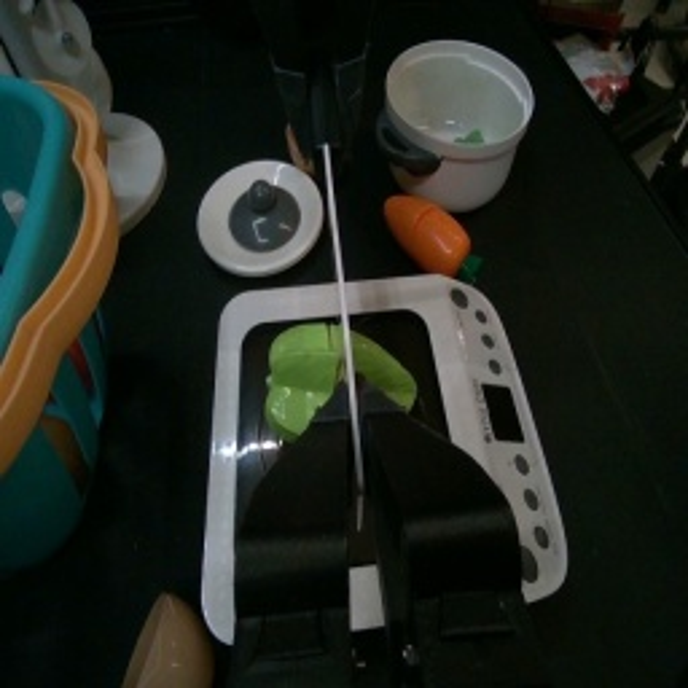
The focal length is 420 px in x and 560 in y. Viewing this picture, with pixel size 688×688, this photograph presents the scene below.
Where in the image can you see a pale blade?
(339,259)

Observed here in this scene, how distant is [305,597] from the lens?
7.1 cm

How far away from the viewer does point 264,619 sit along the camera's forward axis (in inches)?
2.78

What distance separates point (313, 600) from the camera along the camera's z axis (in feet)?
0.232

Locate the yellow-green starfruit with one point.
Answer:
(329, 372)

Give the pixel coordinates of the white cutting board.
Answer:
(498,404)

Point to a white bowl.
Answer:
(455, 122)

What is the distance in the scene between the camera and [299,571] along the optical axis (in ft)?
0.233
